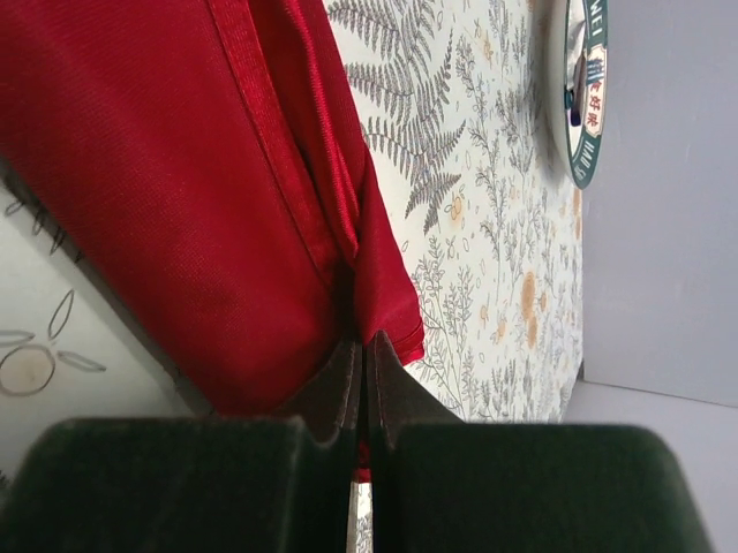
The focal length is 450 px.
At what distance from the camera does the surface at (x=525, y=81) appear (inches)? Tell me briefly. The surface at (x=525, y=81) sits about 12 inches away.
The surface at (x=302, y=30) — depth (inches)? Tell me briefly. I'd estimate 4 inches.
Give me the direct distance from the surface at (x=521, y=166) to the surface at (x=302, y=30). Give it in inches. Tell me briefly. Estimated: 10 inches.
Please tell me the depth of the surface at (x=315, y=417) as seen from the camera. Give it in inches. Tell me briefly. I'd estimate 3 inches.
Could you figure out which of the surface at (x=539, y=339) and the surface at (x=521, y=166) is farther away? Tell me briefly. The surface at (x=539, y=339) is further.
